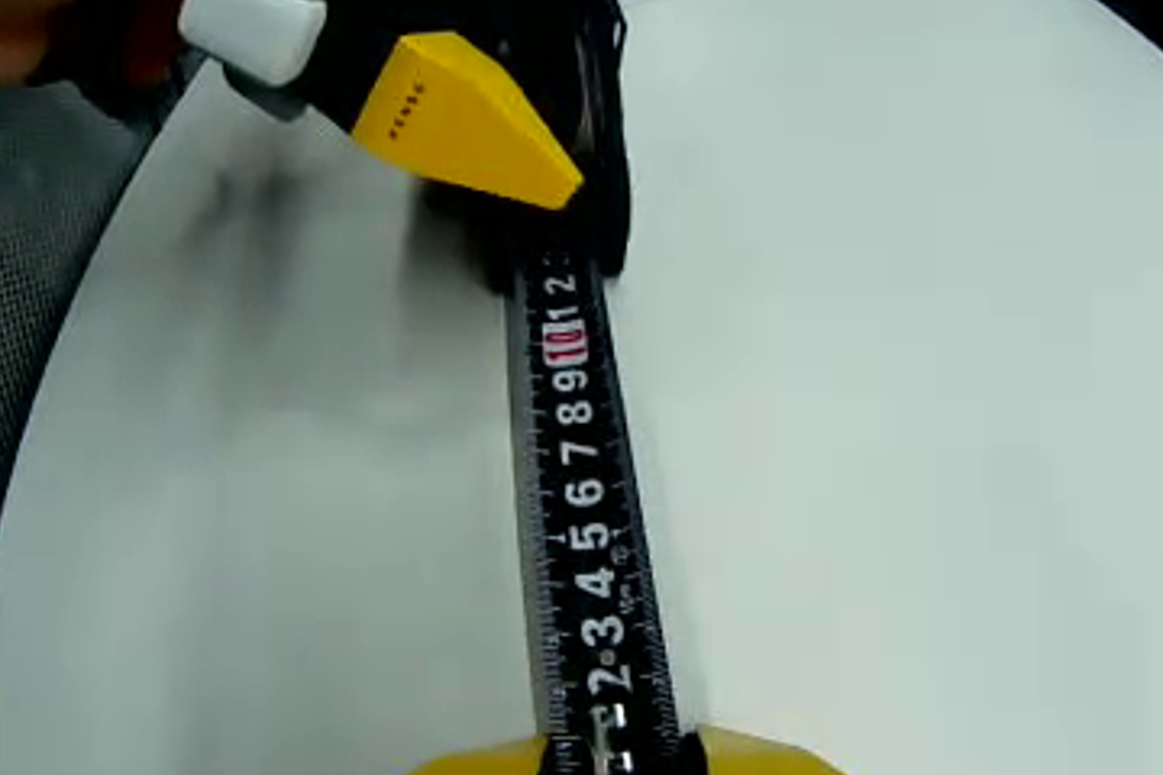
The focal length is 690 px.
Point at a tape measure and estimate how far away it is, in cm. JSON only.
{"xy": [599, 657], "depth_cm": 11.9}
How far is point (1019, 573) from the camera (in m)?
0.135
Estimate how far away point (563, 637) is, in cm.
12.1
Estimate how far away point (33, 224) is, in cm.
21.6
